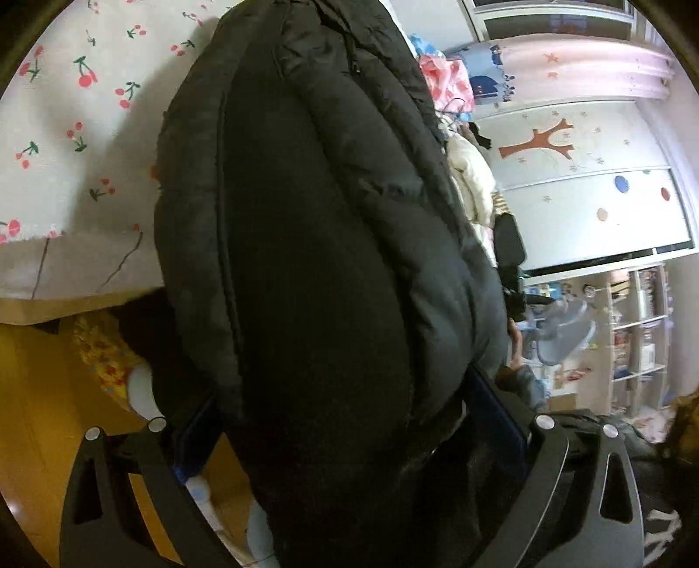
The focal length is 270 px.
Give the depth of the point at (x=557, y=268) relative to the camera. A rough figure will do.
136 cm.
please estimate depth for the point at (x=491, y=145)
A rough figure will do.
154 cm.
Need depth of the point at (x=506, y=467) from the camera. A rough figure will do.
6 cm.
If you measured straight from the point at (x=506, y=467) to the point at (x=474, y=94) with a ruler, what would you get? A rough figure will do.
187 cm.
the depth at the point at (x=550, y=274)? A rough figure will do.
137 cm.
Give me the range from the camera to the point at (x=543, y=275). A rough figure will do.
141 cm.
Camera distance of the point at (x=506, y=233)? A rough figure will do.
141 cm.
